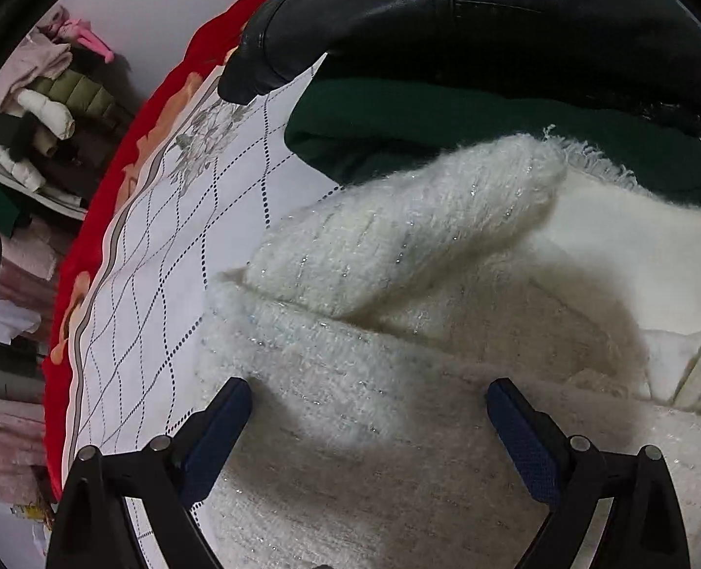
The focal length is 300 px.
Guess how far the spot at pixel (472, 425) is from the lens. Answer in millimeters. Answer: 92 mm
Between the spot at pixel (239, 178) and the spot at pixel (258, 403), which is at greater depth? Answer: the spot at pixel (239, 178)
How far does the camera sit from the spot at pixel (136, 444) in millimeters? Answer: 174 mm
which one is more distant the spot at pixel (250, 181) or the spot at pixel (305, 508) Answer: the spot at pixel (250, 181)
